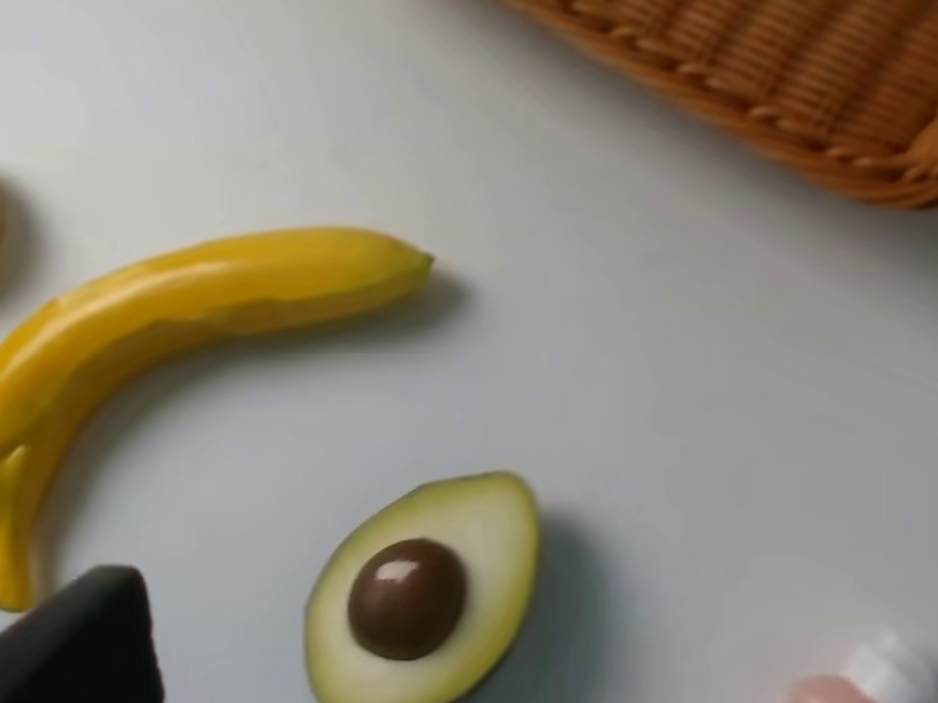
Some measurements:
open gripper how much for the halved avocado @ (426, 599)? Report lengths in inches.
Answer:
3.5 inches
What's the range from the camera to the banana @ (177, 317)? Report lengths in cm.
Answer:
35.7 centimetres
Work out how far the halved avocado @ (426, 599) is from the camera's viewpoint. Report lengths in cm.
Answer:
32.0 centimetres
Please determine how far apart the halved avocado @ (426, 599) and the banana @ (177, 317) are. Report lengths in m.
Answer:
0.127 metres
